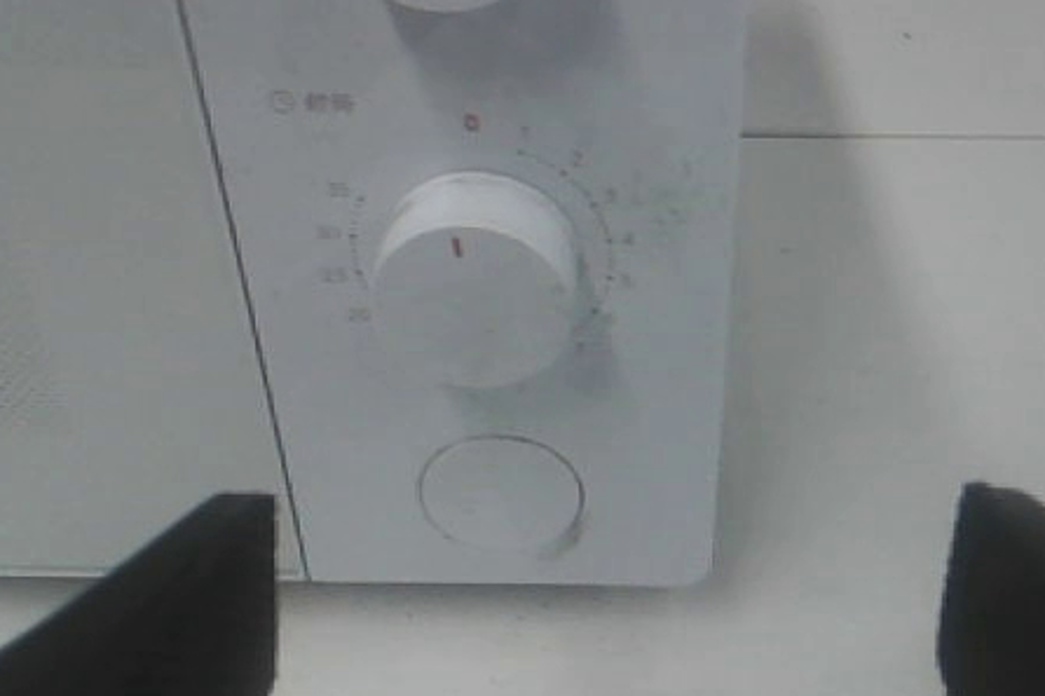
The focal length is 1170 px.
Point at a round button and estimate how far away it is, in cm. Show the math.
Location: (504, 495)
Edges: (419, 487), (583, 501)
Span in the image = sqrt((583 - 419)^2 + (501 - 487)^2) = 165 px
Real span: about 3.6 cm
Distance from the camera = focal length * real span / span in the image = 1170 * 3.6 / 165 = 25.5 cm
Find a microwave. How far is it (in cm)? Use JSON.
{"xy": [301, 80], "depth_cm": 20.2}
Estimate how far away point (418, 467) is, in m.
0.251
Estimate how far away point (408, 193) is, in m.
0.214
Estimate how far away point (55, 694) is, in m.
0.079
